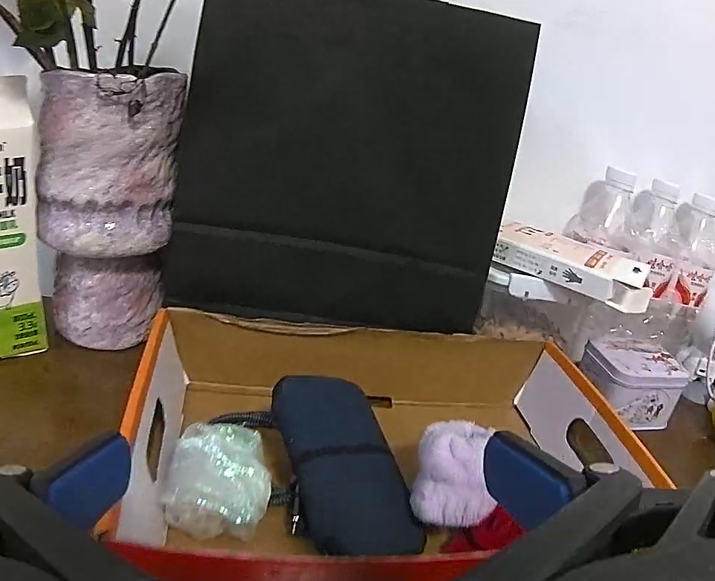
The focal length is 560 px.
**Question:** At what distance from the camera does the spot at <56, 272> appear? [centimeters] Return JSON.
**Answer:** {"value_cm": 43.6}

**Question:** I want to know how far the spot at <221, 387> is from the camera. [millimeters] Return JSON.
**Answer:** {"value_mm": 431}

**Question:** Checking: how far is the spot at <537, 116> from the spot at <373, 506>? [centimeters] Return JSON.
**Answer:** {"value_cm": 40.1}

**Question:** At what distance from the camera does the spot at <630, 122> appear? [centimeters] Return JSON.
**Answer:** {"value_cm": 51.5}

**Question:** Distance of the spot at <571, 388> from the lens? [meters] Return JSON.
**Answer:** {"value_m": 0.425}

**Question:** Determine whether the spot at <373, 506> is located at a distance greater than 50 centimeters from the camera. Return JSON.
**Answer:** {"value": false}

